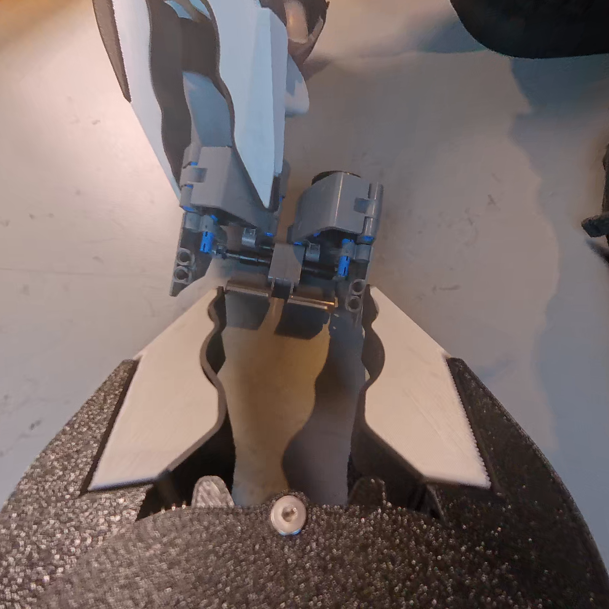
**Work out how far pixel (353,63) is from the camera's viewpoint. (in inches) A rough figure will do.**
Close to 9 inches.

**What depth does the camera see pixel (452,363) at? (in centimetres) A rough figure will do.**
9 centimetres.

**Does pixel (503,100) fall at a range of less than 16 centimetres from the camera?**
No

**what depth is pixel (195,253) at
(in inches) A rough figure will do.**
It's roughly 6 inches from the lens.

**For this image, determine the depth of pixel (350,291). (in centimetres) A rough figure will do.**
Estimated at 14 centimetres.

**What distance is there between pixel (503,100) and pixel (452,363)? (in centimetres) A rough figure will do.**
Approximately 24 centimetres.

